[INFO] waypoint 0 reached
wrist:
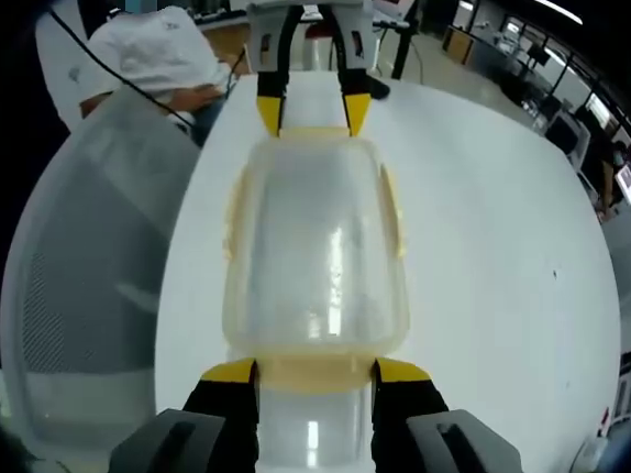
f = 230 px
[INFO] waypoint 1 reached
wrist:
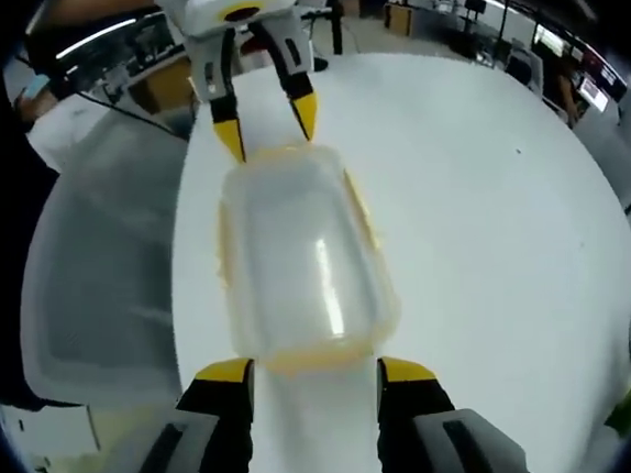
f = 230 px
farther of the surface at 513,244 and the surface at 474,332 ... the surface at 513,244
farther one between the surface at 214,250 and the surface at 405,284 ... the surface at 214,250
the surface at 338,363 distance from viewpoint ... 18.4 cm
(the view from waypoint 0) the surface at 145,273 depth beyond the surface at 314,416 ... 5.1 cm
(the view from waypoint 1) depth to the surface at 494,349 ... 16.5 cm
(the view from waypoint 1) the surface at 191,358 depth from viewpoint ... 19.4 cm
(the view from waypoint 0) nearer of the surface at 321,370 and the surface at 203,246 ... the surface at 321,370
